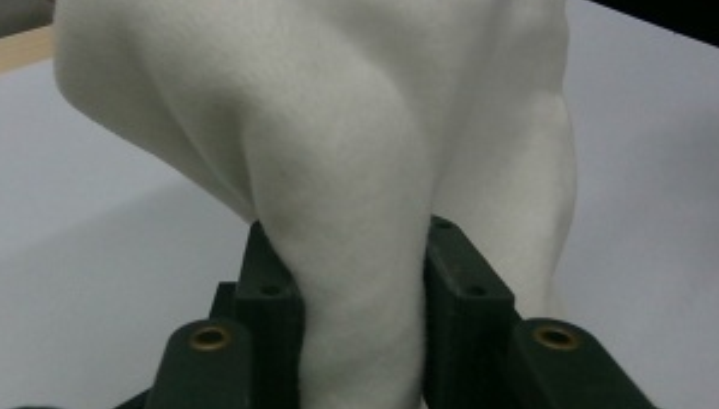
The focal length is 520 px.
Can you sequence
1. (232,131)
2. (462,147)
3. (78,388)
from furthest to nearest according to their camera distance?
(78,388) → (462,147) → (232,131)

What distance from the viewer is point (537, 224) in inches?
5.45

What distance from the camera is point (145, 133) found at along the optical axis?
91mm

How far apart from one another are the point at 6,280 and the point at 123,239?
0.05 meters

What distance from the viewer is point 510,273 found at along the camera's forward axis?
136 millimetres

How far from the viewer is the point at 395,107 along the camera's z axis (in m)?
0.08

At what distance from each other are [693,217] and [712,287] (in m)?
0.05

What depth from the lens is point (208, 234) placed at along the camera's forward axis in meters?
0.24

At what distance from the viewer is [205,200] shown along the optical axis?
26.0cm

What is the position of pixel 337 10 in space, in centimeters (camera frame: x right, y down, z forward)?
(-0.3, -2.8, 7.7)

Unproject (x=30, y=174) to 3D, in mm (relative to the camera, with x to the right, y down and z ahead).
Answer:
(-174, -16, 260)

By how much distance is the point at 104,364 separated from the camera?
0.622 feet

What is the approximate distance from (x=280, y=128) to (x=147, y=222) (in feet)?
0.64

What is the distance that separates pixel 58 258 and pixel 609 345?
0.24 metres

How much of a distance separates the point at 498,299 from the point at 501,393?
0.57 inches

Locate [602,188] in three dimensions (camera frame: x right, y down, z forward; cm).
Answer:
(13.1, -0.8, 29.8)

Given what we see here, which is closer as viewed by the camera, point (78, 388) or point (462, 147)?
point (462, 147)

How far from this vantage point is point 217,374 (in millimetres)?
60

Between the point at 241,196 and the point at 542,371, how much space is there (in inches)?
2.13

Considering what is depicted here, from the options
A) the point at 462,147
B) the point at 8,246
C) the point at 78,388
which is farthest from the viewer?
the point at 8,246

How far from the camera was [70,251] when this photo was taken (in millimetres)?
227

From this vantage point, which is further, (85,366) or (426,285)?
(85,366)
